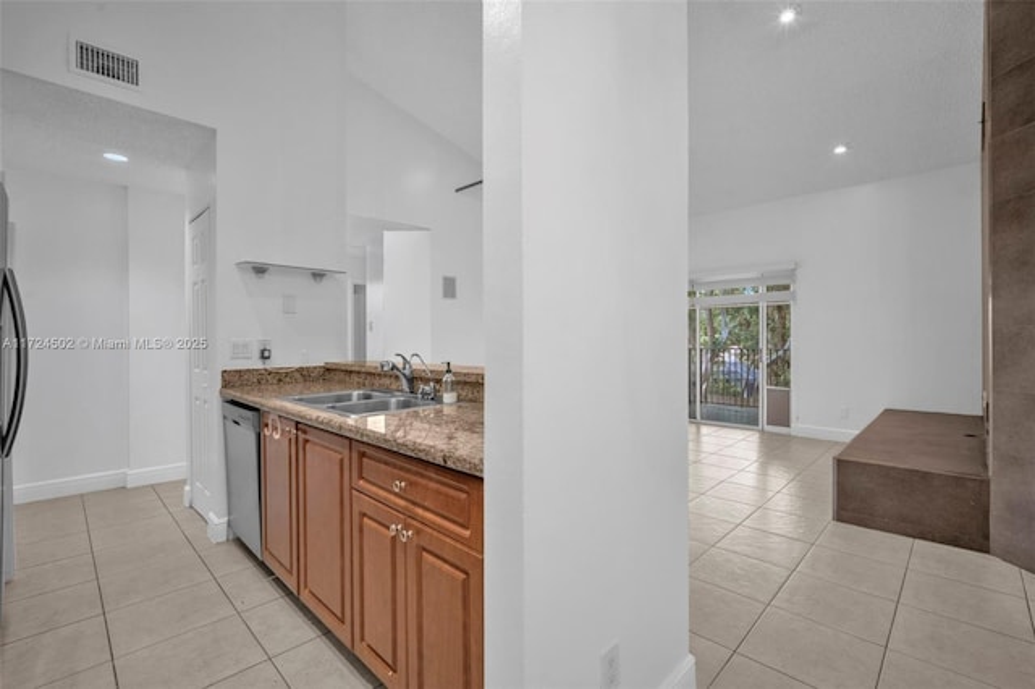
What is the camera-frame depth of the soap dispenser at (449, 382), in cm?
226.8
